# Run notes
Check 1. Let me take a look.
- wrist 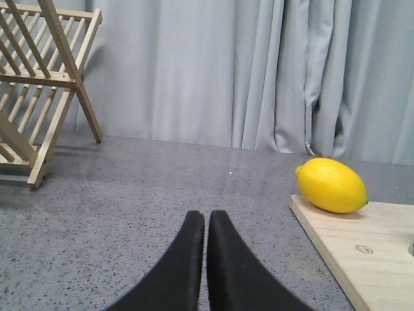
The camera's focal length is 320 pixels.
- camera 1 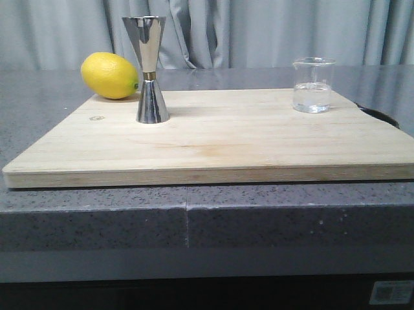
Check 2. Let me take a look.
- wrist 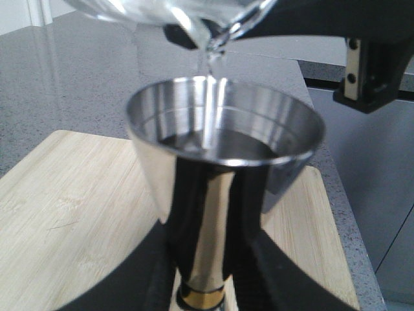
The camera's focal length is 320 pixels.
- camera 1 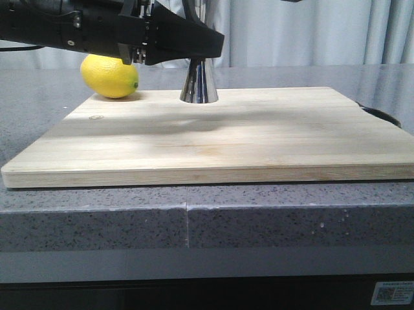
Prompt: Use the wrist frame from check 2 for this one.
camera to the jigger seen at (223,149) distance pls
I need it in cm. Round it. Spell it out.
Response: Ten centimetres.

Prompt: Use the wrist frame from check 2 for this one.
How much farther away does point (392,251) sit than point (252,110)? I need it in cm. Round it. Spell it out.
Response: Eighty-eight centimetres.

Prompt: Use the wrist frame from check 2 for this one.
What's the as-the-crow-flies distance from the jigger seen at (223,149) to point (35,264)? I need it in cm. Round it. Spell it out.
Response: Seventeen centimetres.

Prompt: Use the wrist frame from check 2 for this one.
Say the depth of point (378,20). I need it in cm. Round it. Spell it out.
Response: Ten centimetres.

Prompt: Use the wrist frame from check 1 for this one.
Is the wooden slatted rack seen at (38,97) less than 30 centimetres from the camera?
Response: No.

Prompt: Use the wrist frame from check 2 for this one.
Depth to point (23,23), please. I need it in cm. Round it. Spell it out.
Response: Seventy-three centimetres.

